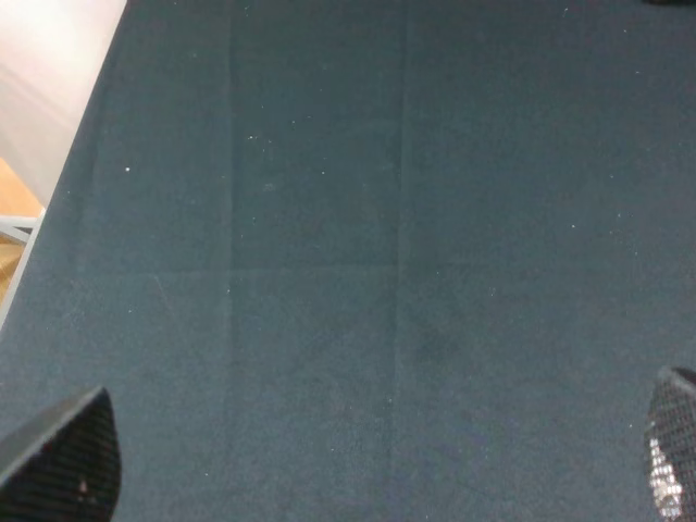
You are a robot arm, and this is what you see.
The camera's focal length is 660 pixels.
* **the spot at (346, 65) z-depth:** 19 inches
* **the spot at (639, 234) z-depth:** 16 inches
* **the spot at (262, 137) z-depth:** 18 inches
* **the spot at (100, 417) z-depth:** 4 inches
* **the spot at (320, 123) z-depth:** 18 inches
